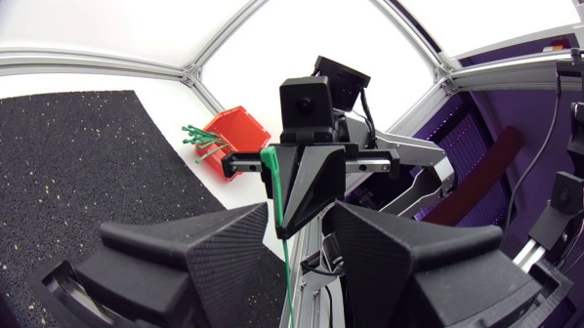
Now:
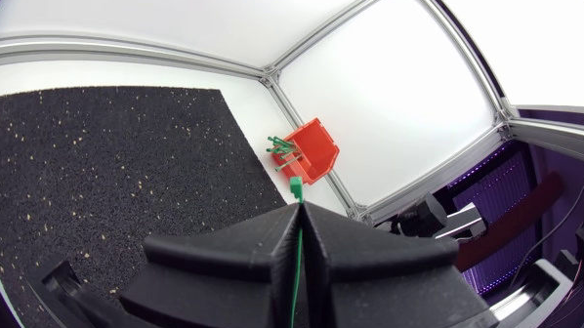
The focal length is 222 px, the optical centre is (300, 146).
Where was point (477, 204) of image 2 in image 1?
[435, 172]
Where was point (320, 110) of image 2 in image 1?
[246, 100]
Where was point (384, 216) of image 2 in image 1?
hidden
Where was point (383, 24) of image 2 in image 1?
[300, 2]
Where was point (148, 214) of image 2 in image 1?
[56, 220]
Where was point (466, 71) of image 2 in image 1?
[395, 33]
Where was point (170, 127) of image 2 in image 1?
[79, 129]
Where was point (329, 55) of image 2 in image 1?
[248, 41]
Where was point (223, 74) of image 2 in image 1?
[139, 77]
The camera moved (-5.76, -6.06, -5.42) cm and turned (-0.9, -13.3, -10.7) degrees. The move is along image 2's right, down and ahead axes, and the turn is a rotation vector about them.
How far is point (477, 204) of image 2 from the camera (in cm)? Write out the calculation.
Same point in image 1: (435, 172)
Lens distortion: too large to triangulate
Depth by eye ≈ 204.2 cm
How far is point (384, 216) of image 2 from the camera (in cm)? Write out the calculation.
Same point in image 1: hidden, so can't triangulate
Depth by eye ≈ 81.1 cm
